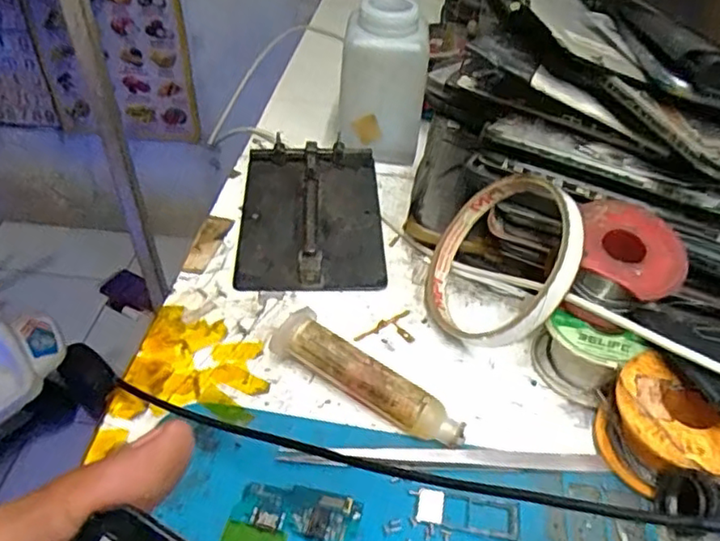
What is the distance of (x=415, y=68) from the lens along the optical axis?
379 millimetres

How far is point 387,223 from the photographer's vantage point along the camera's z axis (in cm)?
36.9

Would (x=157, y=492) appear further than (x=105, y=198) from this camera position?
No

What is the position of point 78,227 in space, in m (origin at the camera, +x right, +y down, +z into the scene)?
(-0.804, -0.121, 1.791)

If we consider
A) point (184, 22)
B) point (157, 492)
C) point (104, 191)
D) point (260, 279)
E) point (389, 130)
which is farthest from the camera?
point (104, 191)

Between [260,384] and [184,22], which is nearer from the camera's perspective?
[260,384]

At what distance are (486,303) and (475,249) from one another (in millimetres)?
30

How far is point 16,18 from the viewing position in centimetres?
142.6

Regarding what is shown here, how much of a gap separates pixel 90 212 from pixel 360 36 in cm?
160.8

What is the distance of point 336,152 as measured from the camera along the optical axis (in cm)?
40.0

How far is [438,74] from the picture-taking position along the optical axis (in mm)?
454

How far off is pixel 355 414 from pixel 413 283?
8.9 centimetres

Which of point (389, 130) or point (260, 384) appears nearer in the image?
point (260, 384)

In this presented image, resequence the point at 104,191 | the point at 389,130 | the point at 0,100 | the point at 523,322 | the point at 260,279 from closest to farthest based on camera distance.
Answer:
the point at 523,322, the point at 260,279, the point at 389,130, the point at 0,100, the point at 104,191

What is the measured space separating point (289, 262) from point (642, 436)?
186 mm

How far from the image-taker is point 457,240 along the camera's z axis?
0.325 meters

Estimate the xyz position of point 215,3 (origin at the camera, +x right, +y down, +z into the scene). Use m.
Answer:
(-0.313, -0.578, 1.357)

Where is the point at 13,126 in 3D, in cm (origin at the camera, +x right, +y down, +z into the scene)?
(-93.1, -38.5, 168.1)

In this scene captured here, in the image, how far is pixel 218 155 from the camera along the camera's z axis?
5.499 ft

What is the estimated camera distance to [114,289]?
1.613m

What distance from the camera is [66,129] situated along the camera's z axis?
161.4cm

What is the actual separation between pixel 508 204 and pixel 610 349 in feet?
0.294

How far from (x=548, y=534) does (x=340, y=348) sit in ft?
0.354
